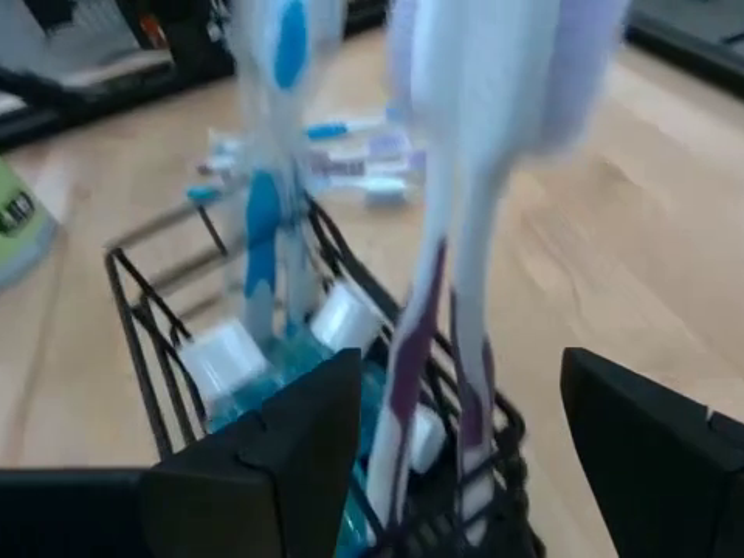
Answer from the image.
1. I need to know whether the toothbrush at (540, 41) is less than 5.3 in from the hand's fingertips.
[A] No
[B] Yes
[B] Yes
